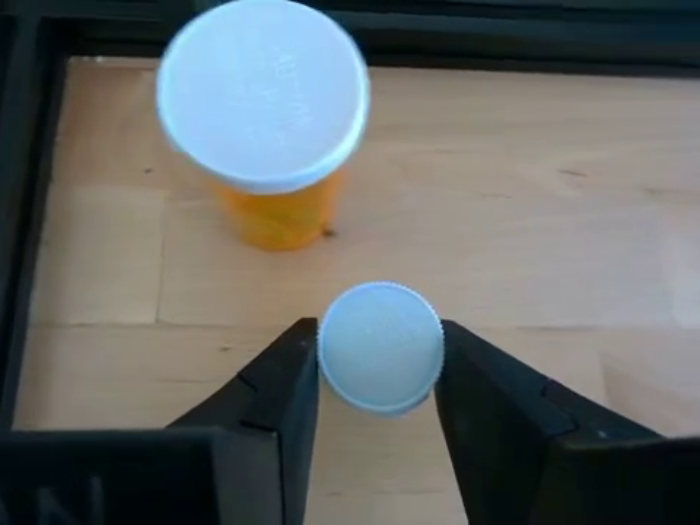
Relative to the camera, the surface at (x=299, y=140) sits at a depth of one hundred two millimetres.
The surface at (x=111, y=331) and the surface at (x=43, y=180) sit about fifty-three millimetres from each other.
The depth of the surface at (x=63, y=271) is one hundred forty-nine millimetres.
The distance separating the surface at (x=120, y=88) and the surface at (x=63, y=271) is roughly seventy-one millimetres.
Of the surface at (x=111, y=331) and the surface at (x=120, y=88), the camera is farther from the surface at (x=120, y=88).
